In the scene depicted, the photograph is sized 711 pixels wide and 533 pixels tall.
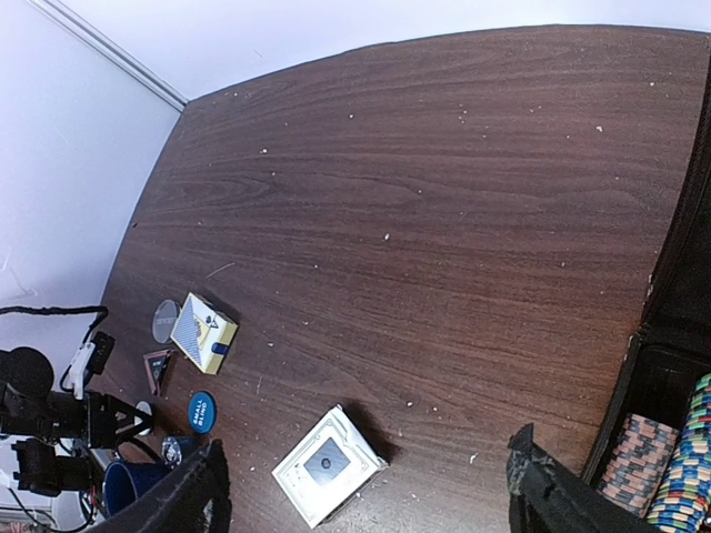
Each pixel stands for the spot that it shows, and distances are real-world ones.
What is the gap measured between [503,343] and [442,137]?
0.209 m

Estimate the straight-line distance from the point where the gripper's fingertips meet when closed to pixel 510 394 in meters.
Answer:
0.194

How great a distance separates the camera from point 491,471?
23.4 cm

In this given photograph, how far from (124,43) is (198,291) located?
0.571 m

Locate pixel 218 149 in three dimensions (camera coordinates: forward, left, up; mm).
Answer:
(566, 233, 187)

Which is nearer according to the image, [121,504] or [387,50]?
[121,504]

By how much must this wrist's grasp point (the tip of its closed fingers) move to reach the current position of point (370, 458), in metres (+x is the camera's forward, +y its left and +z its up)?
(0.171, -0.006, -0.094)

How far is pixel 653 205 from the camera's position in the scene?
23.5 centimetres

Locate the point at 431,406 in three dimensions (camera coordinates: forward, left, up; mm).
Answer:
(274, -54, -110)

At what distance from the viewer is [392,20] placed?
42.0 cm

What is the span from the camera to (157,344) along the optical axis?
47.3 cm

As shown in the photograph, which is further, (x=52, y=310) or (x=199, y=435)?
(x=52, y=310)

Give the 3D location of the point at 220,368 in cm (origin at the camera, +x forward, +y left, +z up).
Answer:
(39.6, 15.9, -11.8)

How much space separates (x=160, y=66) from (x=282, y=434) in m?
0.739

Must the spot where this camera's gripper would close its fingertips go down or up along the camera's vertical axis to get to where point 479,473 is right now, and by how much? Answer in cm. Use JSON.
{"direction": "down", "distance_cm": 9.9}

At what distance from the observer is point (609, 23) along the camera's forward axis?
0.300 metres

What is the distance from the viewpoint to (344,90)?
45.8 cm

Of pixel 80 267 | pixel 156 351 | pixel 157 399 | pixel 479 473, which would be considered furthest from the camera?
pixel 80 267

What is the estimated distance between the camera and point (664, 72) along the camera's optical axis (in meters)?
0.255

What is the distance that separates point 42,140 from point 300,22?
534 millimetres

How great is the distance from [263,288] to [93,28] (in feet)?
2.264

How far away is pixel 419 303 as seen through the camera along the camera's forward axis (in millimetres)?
310

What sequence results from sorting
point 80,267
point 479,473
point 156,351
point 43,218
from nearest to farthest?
point 479,473 → point 156,351 → point 43,218 → point 80,267

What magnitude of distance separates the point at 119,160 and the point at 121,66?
210 mm

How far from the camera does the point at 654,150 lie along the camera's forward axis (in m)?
0.245

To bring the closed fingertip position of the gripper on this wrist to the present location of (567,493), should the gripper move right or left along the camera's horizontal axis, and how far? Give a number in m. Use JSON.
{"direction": "right", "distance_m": 0.041}

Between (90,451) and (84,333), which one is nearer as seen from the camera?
(90,451)
